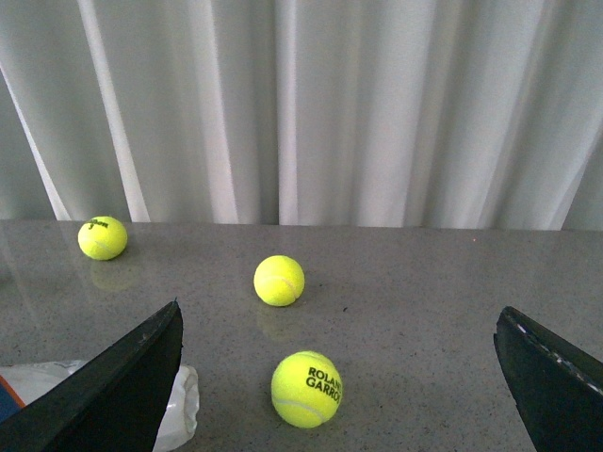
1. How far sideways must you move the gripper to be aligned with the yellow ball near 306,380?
left by 0.4 cm
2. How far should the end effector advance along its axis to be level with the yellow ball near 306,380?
14.5 cm
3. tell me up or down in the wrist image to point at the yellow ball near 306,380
down
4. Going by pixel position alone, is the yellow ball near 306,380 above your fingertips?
no
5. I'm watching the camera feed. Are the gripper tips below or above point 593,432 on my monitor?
above
